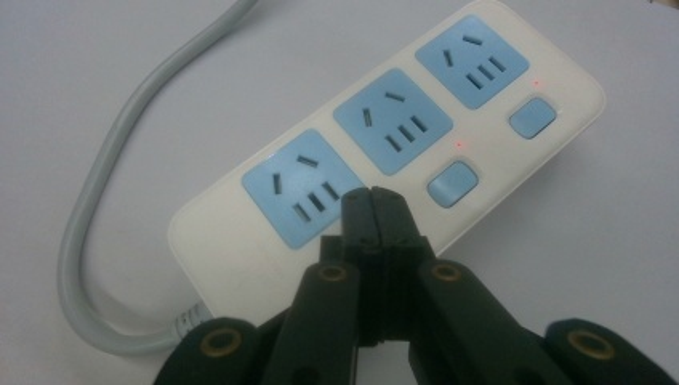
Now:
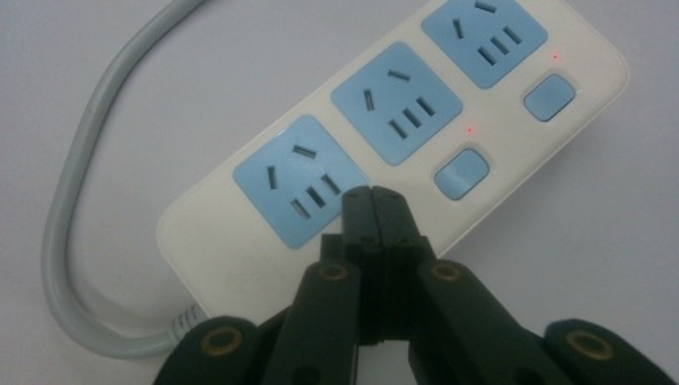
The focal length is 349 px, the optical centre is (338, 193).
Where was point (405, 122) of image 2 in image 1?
[400, 137]
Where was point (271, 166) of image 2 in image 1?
[276, 173]
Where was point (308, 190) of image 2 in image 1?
[309, 195]
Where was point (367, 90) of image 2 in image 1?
[366, 109]
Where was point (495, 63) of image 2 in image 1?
[482, 87]
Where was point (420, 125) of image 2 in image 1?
[413, 140]
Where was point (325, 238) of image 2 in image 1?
[325, 239]
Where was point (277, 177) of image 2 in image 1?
[282, 183]
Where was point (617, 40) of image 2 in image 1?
[597, 73]
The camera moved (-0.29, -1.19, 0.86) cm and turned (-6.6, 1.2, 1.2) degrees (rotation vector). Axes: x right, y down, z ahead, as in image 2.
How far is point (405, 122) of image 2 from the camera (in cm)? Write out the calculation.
In image 1: (400, 137)
Lens distortion: small
With the camera's turn undone = (400, 137) rotated by (6.6, -1.2, -1.2) degrees = (392, 94)
Disparity in y = 94 - 122 = -28 px
Pixels from centre = 94 - 193 = -99 px
Depth = (focal length * move down - pixels from centre * move ahead) / disparity = (349 * (-1.19) - (-99) * 0.86) / (-28) = (-415.31 - (-85.14)) / (-28) = -330.17 / (-28) = 11.8 cm
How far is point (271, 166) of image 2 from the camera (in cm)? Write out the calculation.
In image 1: (276, 173)
Lens distortion: small
With the camera's turn undone = (276, 173) rotated by (6.6, -1.2, -1.2) degrees = (267, 133)
Disparity in y = 133 - 166 = -33 px
Pixels from centre = 133 - 193 = -60 px
Depth = (focal length * move down - pixels from centre * move ahead) / disparity = (349 * (-1.19) - (-60) * 0.86) / (-33) = (-415.31 - (-51.6)) / (-33) = -363.71 / (-33) = 11.0 cm
